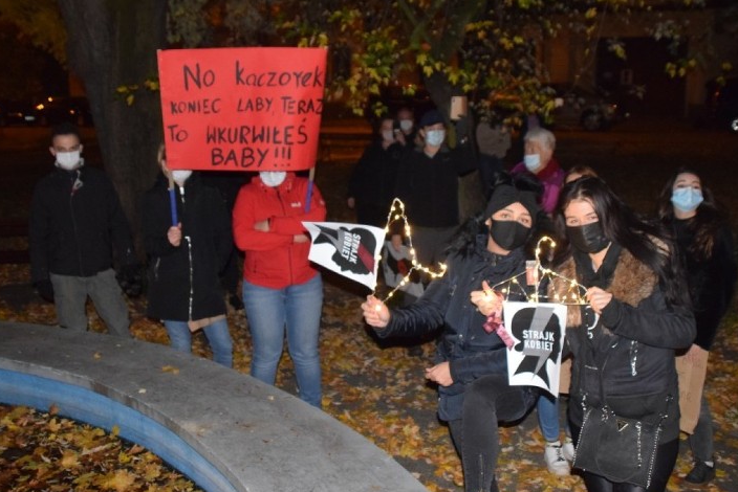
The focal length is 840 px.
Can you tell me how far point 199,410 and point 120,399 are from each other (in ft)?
2.23

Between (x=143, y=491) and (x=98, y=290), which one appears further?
(x=98, y=290)

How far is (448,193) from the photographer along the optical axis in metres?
7.34

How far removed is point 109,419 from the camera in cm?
565

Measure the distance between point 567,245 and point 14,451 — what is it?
12.6 ft

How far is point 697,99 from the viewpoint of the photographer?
36.7 m

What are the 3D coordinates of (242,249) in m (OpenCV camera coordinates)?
(-0.84, 0.02, 5.58)

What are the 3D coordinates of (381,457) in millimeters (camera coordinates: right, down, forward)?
(64, 1128, 4447)

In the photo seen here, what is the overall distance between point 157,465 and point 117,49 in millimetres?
5281

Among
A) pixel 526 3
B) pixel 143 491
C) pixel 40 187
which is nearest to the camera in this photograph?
pixel 143 491

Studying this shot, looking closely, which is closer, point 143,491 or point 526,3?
point 143,491

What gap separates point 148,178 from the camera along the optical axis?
9439mm

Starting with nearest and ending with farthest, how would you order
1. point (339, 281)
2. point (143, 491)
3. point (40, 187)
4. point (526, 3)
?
1. point (143, 491)
2. point (40, 187)
3. point (526, 3)
4. point (339, 281)

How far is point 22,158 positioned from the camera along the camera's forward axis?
25431mm

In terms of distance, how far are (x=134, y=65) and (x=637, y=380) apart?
6.99 m

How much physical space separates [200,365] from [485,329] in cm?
254

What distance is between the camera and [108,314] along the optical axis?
6711mm

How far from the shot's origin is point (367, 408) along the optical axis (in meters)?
6.72

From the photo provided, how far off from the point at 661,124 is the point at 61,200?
31.4 m

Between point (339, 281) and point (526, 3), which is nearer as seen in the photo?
point (526, 3)

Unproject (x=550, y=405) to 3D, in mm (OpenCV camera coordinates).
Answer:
(1158, 1017, 5319)

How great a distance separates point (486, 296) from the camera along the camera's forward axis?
154 inches

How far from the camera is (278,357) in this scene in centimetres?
582
